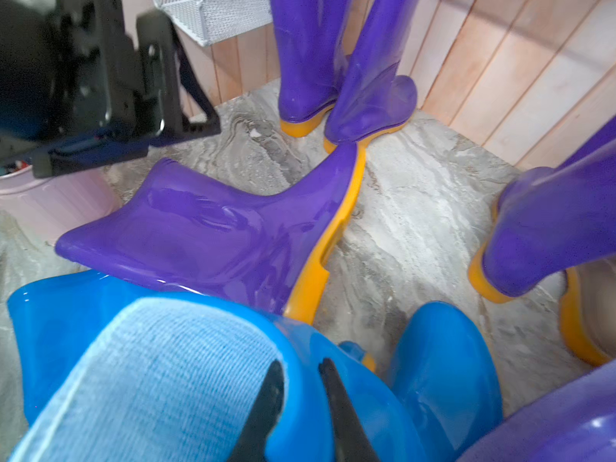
- Reading across the image the way English is read, which one comes earlier, the purple rain boot seen at (376, 103) or the glossy purple rubber boot seen at (581, 210)? Return JSON.
- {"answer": "the purple rain boot"}
- If only the left half of the picture were kept, would the glossy purple rubber boot seen at (581, 210) be cropped out? Return JSON.
- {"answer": "yes"}
- From the camera's point of view, which way should the gripper move to reach the purple rain boot seen at (376, 103), left or right? Return JSON.
- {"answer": "right"}
- If the camera focused exactly on the glossy purple rubber boot seen at (581, 210), would the purple rain boot seen at (376, 103) be blurred because it lies behind the focus or in front of the focus? Return JSON.
- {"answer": "behind the focus"}
- Suppose someone stood far beyond both objects, looking straight back toward the camera. Which would be nearer to them, the glossy purple rubber boot seen at (581, 210) or the purple rain boot seen at (376, 103)? Return JSON.
- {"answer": "the purple rain boot"}
